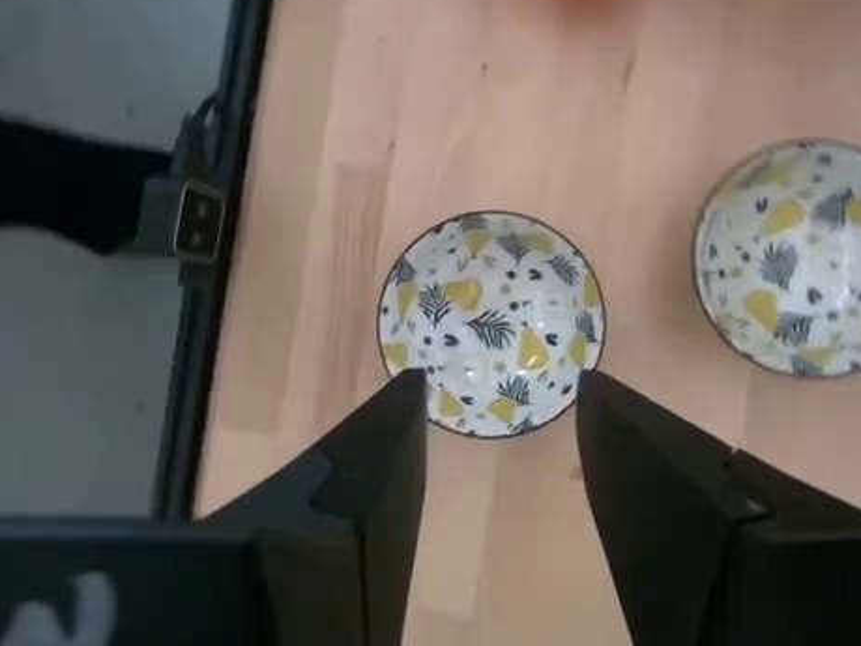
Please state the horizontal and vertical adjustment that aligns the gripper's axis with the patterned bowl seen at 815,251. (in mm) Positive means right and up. +208, -36
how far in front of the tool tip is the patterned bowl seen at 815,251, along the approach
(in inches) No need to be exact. 10
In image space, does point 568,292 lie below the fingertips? no
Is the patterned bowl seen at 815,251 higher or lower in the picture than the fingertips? higher
